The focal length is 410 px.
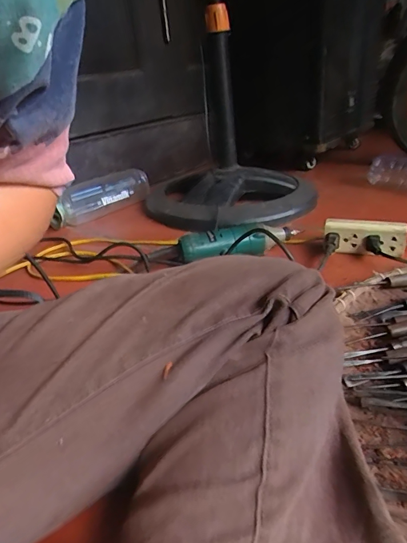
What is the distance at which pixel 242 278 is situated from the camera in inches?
12.89

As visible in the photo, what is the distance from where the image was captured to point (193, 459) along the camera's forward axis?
0.785 ft

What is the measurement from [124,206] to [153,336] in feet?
2.570

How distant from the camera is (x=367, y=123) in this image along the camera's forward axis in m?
1.416

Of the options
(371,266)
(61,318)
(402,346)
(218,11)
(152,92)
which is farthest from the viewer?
(152,92)

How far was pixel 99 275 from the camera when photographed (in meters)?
0.667

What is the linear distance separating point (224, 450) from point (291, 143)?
3.606 ft

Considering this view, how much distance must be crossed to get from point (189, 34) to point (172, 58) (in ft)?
0.256

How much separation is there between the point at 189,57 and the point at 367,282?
89.4cm

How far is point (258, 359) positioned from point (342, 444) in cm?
10.0

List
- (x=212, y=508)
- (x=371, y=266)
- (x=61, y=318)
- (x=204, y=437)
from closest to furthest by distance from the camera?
1. (x=212, y=508)
2. (x=204, y=437)
3. (x=61, y=318)
4. (x=371, y=266)

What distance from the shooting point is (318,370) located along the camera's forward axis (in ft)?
0.927

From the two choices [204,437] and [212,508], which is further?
[204,437]

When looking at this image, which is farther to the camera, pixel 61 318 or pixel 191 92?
pixel 191 92

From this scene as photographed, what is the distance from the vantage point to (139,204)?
101.5 cm

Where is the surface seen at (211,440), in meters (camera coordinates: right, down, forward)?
(0.005, 0.101, 0.242)

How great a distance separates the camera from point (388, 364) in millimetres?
412

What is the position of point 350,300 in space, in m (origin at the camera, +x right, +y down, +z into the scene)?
(0.190, 0.037, 0.523)

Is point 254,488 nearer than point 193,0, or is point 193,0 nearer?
point 254,488

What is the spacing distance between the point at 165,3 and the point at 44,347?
3.723 feet

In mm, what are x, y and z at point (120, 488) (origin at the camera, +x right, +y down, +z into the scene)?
(-59, 156, 291)

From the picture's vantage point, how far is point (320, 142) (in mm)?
1123

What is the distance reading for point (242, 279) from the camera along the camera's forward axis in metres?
0.326
